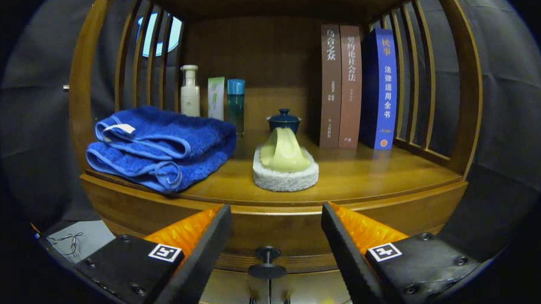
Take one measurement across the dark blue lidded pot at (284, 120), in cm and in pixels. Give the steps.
Real size ≈ 6.9 cm
Edges: (266, 118), (299, 122)
Apparent size = √((299 − 266)² + (122 − 118)²) = 33 px
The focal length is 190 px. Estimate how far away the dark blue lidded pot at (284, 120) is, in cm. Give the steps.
Distance from the camera = focal length × real size / apparent size = 190 × 6.9 / 33 = 39.7 cm
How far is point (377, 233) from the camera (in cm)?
8.2
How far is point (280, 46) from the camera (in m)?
0.465
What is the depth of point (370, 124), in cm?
35.3
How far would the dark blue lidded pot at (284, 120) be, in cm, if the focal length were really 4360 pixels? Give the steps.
Distance from the camera = focal length × real size / apparent size = 4360 × 6.9 / 33 = 911.6 cm
